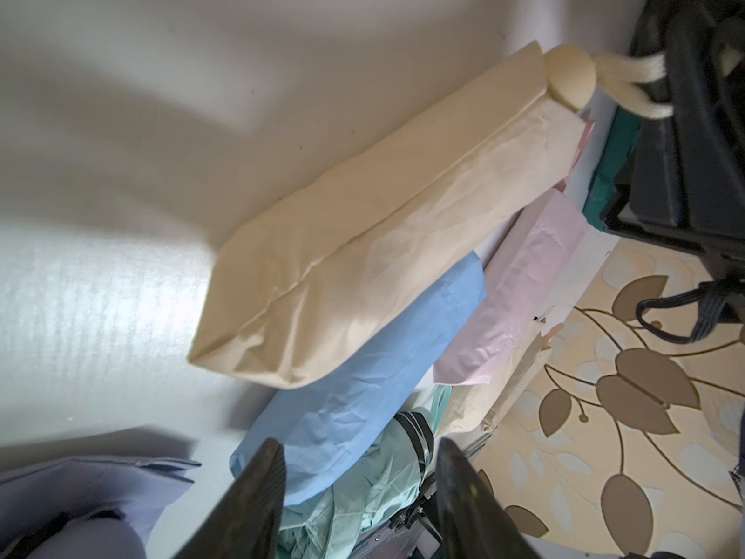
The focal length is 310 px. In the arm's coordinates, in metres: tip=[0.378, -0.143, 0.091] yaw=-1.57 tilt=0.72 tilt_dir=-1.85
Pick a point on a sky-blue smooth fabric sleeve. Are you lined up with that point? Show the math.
Sky-blue smooth fabric sleeve: pixel (328, 418)
Going straight down, the gripper lands at: (254, 318)
Error right in the picture ≈ 0.011 m
Error up in the picture ≈ -0.039 m
Picture right, in the arm's axes = (cos(yaw), sin(yaw)) = (cos(-1.57), sin(-1.57)) = (0.001, -1.000)
Picture up, in the arm's axes = (-sin(yaw), cos(yaw)) = (1.000, 0.001)
Move = error right * picture right + error up * picture up = 0.011 * (0.001, -1.000) + (-0.039) * (1.000, 0.001) = (-0.039, -0.011) m
Target = tip + move = (0.378, -0.143) + (-0.039, -0.011) = (0.339, -0.154) m
Length of the move = sqrt((-0.039)^2 + (-0.011)^2) = 0.041 m
Lined up (within 0.02 m)? 0.041 >= 0.02, so no
